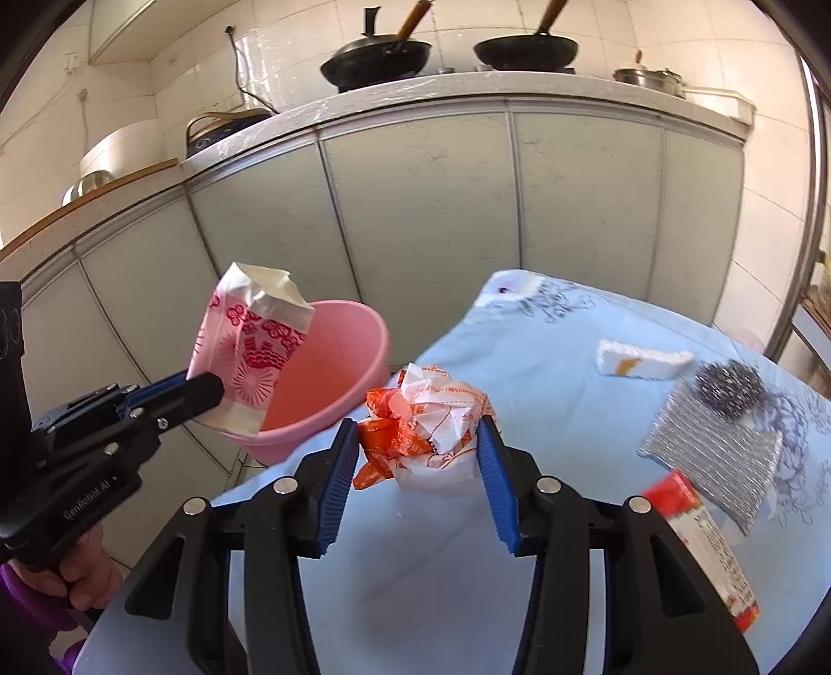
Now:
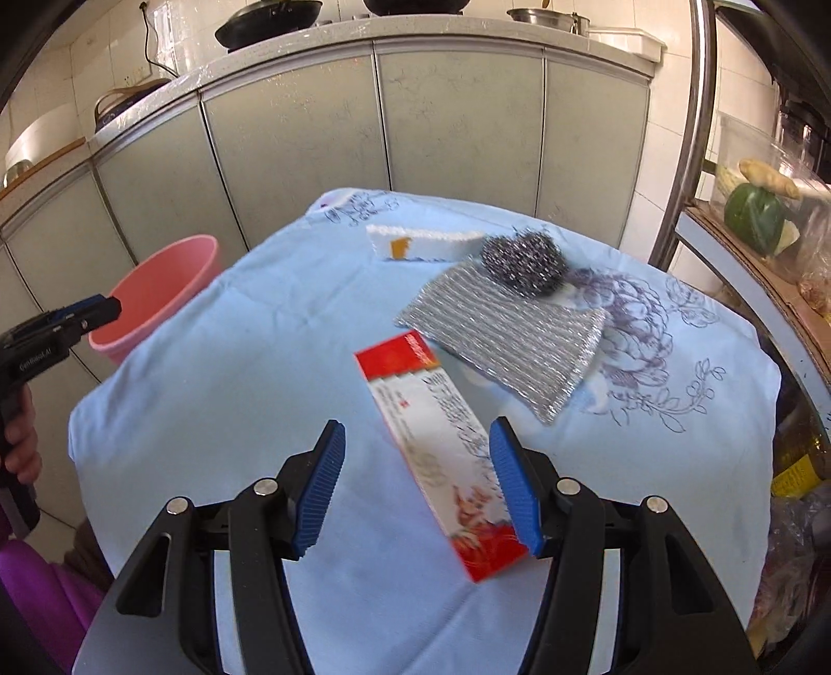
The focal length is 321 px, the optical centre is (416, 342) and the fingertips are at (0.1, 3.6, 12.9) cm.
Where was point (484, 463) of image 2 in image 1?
[733, 576]
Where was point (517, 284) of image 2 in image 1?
[725, 411]
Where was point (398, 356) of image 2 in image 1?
[672, 498]
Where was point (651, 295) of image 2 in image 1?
[799, 409]
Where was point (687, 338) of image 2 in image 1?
[816, 443]
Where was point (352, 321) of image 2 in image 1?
[599, 448]
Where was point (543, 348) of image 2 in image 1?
[746, 471]
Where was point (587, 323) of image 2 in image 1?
[771, 446]
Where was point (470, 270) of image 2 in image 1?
[686, 394]
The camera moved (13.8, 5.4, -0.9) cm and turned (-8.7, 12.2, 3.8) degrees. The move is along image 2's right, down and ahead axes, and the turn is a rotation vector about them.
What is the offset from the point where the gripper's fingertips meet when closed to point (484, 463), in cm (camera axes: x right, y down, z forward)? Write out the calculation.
Match in image 1: (733, 576)
Lens distortion: too large to triangulate
Depth by eye ≈ 13.1 cm
Right of the camera ≈ 3.0 cm
Down from the camera ≈ 5.3 cm
From the fingertips = (right, down, depth) - fingertips = (3.0, 5.3, 13.1) - (0.1, 3.6, 12.9) = (2.9, 1.7, 0.2) cm
Between the fingers? maybe
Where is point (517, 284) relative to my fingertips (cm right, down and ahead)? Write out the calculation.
Match in image 1: (725, 411)
Lens distortion: too large to triangulate
Depth by eye ≈ 22.8 cm
Right of the camera ≈ 7.5 cm
Down from the camera ≈ -4.3 cm
From the fingertips = (right, down, depth) - fingertips = (7.5, -4.3, 22.8) - (0.1, 3.6, 12.9) = (7.4, -7.9, 9.9) cm
Between the fingers? no
